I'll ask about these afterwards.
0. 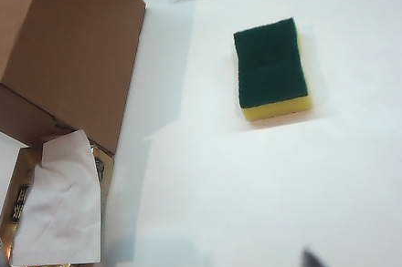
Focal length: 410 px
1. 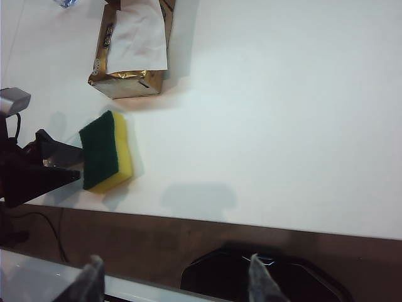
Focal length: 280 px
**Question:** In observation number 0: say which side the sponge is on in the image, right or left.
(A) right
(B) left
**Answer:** A

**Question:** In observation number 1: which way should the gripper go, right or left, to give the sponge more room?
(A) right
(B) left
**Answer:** A

